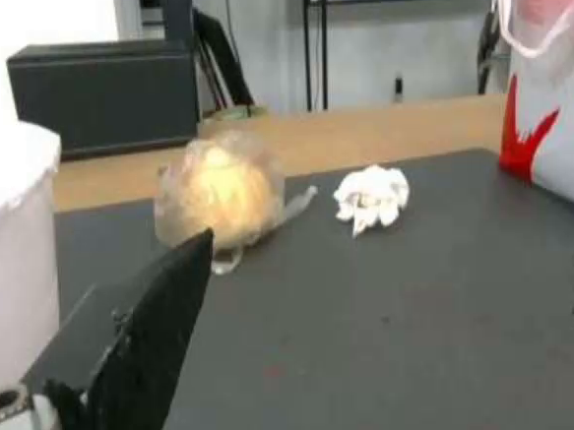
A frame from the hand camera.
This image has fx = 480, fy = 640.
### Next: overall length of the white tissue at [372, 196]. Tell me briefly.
62 mm or so.

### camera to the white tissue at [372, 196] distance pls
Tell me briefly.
I'd estimate 403 mm.

